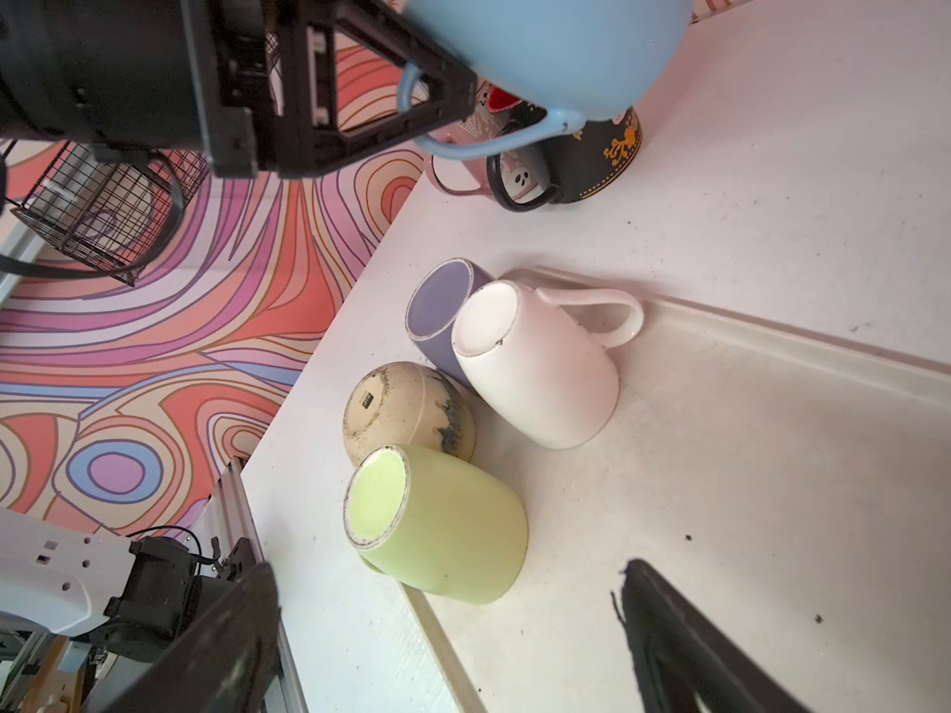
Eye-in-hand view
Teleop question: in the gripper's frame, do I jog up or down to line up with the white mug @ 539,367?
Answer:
Down
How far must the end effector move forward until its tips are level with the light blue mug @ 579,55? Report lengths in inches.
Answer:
Roughly 5 inches
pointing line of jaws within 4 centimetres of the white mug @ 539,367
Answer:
No
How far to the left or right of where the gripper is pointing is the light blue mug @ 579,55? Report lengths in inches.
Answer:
2 inches to the right
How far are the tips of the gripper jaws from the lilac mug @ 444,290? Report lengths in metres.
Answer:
Roughly 0.25 metres
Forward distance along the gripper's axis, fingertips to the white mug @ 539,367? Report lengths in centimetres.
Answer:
Roughly 14 centimetres
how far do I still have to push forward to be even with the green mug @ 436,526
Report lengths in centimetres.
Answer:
Roughly 10 centimetres
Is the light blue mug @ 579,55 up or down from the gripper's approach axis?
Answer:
Up
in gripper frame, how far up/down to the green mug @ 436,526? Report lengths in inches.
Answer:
4 inches down
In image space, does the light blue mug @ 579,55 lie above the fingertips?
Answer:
Yes
